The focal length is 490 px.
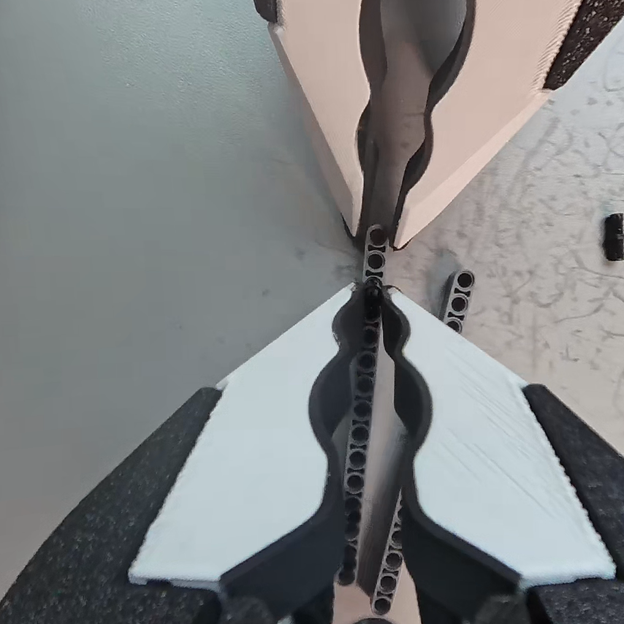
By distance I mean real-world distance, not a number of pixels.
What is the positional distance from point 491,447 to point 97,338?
133mm

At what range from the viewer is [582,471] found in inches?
2.82

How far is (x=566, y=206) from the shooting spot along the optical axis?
0.162 metres

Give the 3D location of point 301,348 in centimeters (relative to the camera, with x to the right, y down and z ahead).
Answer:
(-0.1, 0.8, 10.8)

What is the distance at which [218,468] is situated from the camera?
80 mm

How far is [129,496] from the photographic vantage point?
0.076m

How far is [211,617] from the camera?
6.0cm

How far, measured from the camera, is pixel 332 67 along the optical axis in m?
0.117

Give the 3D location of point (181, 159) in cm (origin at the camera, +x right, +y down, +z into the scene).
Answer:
(-3.9, -4.7, 16.6)

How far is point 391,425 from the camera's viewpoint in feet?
0.544

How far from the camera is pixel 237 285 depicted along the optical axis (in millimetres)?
166

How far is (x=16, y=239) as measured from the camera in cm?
16.8

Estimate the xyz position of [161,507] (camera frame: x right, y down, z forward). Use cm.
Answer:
(-2.1, 2.9, 7.4)
